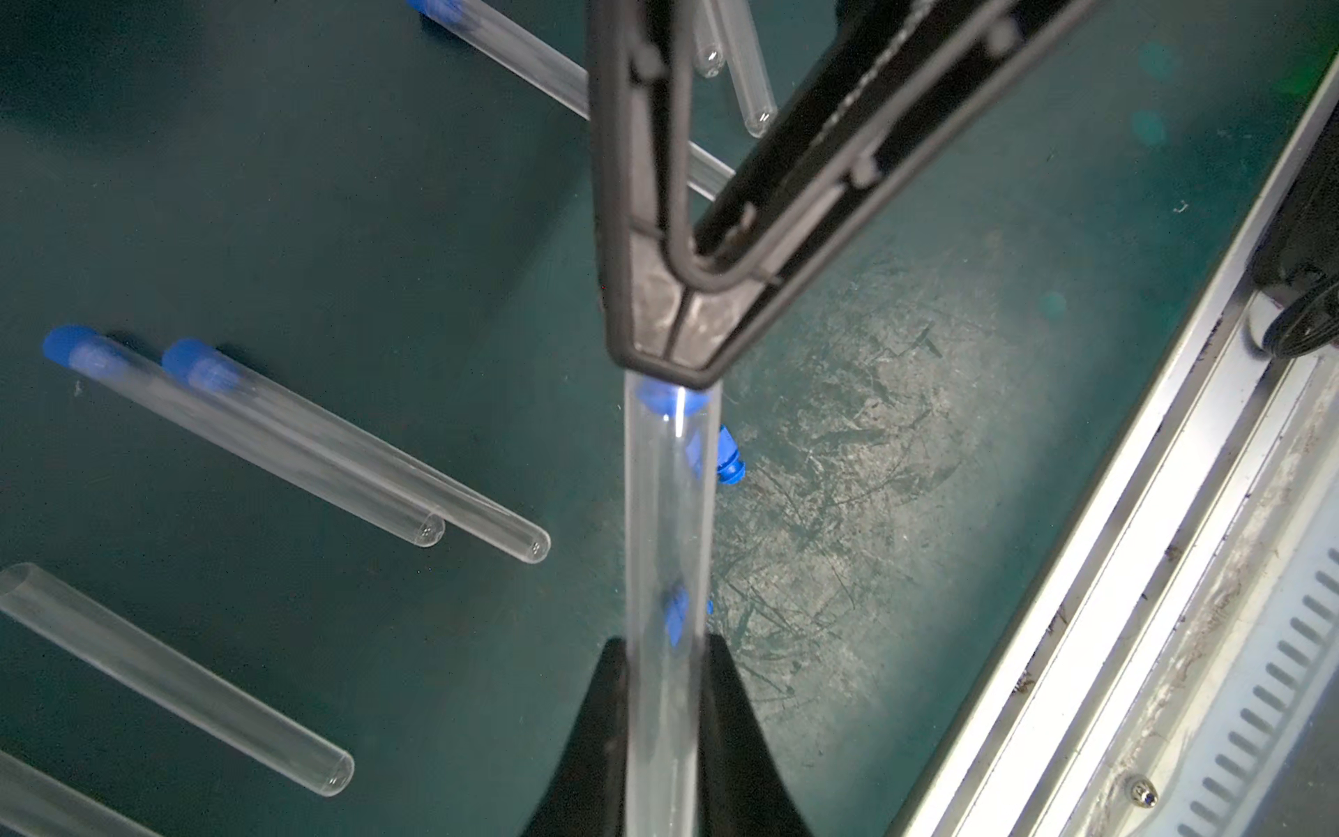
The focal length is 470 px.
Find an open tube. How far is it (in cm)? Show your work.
Location: (176, 683)
Opposite edges: (158, 705), (186, 657)
Apparent size = sqrt((186 - 158)^2 + (705 - 657)^2) = 56 px
Real size ≈ 2.0 cm
Depth = focal length * real size / apparent size = 470 * 2.0 / 56 = 16.8 cm
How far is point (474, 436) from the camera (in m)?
0.189
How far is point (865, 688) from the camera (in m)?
0.199
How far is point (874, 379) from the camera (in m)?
0.198
